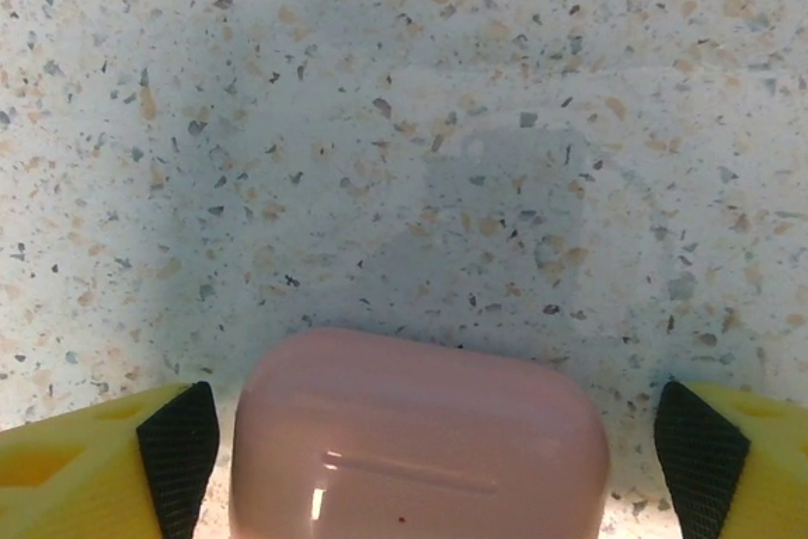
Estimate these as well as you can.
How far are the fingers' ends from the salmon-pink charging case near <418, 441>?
1.4cm
